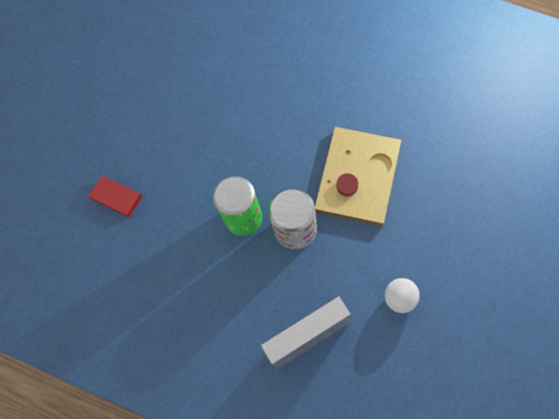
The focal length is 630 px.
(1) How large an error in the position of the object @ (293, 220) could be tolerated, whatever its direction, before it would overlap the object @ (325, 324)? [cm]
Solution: 12 cm
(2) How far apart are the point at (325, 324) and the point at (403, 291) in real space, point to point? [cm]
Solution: 14 cm
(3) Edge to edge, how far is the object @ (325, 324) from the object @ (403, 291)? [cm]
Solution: 7 cm
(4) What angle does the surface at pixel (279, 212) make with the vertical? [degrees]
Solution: 90 deg
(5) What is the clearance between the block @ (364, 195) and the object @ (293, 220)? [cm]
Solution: 1 cm
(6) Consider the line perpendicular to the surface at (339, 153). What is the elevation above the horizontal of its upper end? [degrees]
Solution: 90 deg
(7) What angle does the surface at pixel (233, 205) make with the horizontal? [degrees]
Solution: 0 deg
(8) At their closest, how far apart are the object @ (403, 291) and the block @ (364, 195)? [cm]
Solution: 10 cm
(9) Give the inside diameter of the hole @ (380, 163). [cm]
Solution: 4 cm
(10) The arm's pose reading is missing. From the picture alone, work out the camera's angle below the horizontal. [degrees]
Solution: 70 deg
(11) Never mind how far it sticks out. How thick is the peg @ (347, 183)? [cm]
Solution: 4 cm
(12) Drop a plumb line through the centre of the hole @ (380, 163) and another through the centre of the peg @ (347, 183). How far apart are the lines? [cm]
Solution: 7 cm
